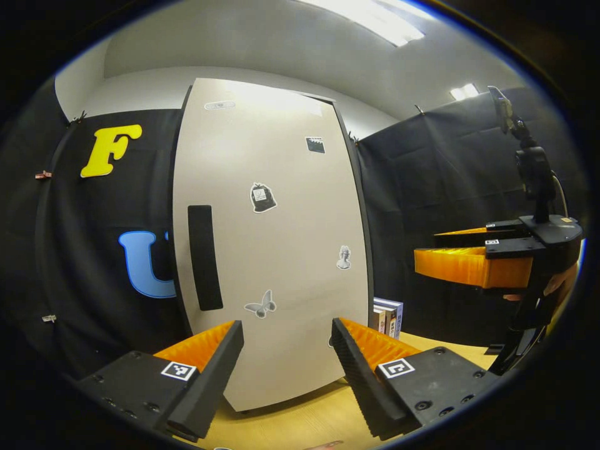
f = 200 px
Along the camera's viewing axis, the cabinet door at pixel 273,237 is 33 centimeters out.
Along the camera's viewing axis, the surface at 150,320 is 55 centimeters out.
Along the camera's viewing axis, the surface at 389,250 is 129 centimeters out.
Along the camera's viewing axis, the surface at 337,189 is 40 centimeters out.
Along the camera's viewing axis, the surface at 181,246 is 27 centimeters out.
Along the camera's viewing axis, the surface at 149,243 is 61 centimeters out.
